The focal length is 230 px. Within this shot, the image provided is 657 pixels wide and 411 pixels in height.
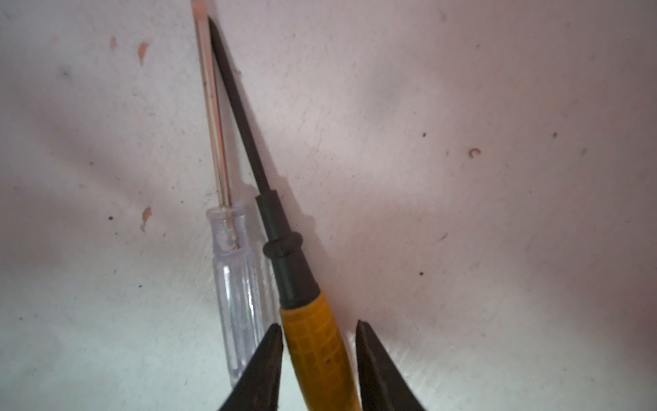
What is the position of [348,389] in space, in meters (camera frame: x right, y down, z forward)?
(0.013, 0.065, 0.086)

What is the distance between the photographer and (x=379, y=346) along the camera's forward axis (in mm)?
77

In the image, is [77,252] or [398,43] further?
[77,252]

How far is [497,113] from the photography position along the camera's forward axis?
3.42 inches

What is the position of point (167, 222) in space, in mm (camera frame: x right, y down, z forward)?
(-65, 7, 101)

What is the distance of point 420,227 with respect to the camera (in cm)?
9.5

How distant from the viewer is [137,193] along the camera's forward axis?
10.0cm

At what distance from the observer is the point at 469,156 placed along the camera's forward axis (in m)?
0.09

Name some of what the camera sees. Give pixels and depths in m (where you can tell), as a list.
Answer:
- clear-handled screwdriver (238, 284)
- yellow-and-black screwdriver (312, 348): 0.084 m

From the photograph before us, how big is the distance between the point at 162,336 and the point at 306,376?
0.07 m

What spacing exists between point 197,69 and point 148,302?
100 mm

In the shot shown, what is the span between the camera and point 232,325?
105mm

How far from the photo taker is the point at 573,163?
0.287ft

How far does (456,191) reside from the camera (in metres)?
0.09

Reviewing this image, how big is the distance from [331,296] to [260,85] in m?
0.09

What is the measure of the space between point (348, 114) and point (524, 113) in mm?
66
